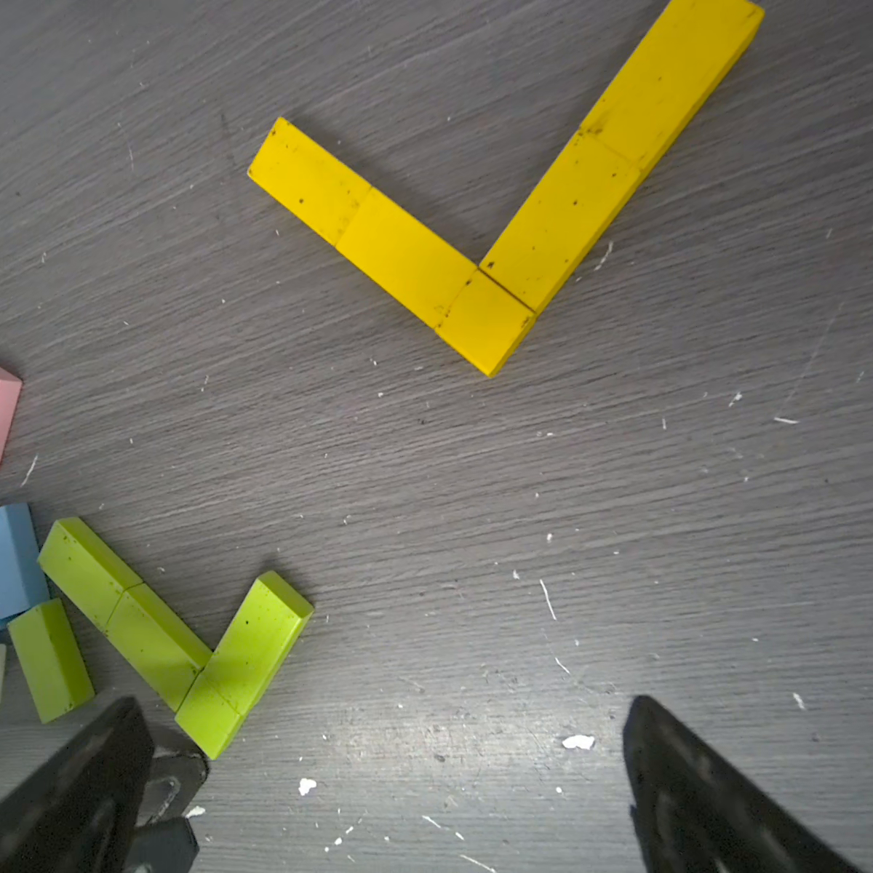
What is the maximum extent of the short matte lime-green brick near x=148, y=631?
6.0 cm

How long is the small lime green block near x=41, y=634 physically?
6.1 cm

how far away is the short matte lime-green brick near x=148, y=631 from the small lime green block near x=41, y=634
8.5 cm

